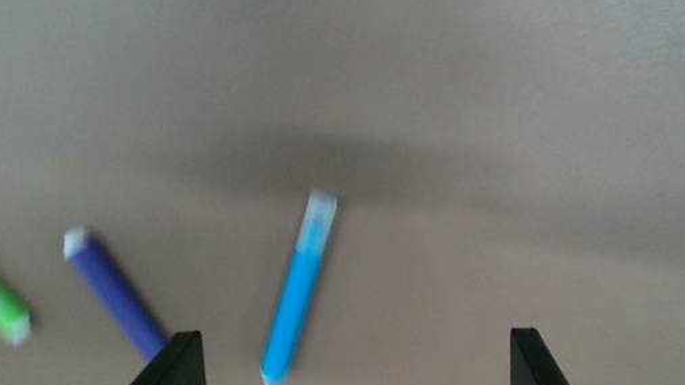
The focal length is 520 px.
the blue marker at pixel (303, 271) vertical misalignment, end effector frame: 2.1 centimeters down.
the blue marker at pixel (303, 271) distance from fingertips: 12.6 centimeters.
